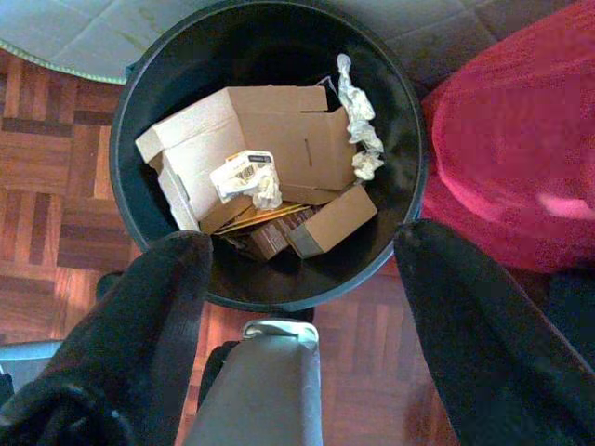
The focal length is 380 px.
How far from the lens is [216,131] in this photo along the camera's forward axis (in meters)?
0.453

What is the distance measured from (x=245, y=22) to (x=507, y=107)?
0.257 metres

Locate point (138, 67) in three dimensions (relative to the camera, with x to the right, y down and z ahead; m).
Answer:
(-0.151, -0.143, 0.354)

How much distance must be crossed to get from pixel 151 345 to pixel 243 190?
443 mm

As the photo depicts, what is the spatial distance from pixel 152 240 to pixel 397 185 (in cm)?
25.5

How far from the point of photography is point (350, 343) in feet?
2.097

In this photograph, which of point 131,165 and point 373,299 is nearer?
point 131,165

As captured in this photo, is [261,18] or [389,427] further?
[389,427]

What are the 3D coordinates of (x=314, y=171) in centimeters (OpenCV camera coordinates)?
(2.0, -5.8, 45.9)

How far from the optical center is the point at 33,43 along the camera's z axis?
513 mm

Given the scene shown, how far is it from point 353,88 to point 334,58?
39 mm

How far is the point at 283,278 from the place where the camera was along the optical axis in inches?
16.94

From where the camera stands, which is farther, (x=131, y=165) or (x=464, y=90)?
(x=131, y=165)

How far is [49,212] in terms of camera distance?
651 millimetres

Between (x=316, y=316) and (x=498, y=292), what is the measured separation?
593 mm

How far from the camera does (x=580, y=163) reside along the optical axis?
0.207 m

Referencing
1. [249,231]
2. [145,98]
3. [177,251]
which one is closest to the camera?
[177,251]

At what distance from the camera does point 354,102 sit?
0.395 m

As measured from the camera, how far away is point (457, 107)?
292 mm

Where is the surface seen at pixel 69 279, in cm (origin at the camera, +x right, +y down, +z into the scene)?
(-39.3, 10.3, 64.4)

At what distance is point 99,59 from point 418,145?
476 mm

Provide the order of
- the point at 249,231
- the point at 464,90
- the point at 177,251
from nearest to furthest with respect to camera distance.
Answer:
the point at 177,251 < the point at 464,90 < the point at 249,231

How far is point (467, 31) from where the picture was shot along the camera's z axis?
14.74 inches
